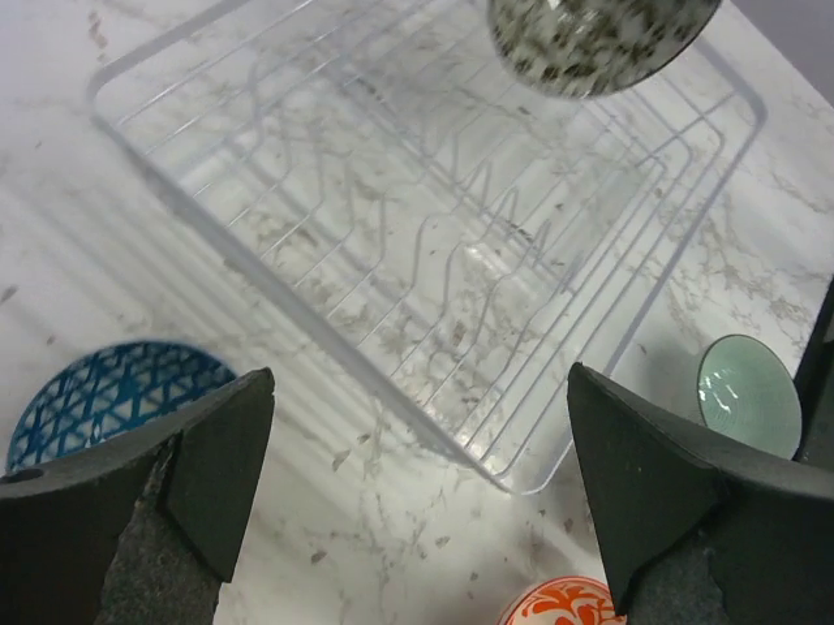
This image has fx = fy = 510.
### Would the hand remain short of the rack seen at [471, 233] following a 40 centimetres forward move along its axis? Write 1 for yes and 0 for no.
0

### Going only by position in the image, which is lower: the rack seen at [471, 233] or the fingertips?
the fingertips

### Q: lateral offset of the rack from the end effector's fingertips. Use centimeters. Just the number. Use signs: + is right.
4.1

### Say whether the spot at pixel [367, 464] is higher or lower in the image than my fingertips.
lower

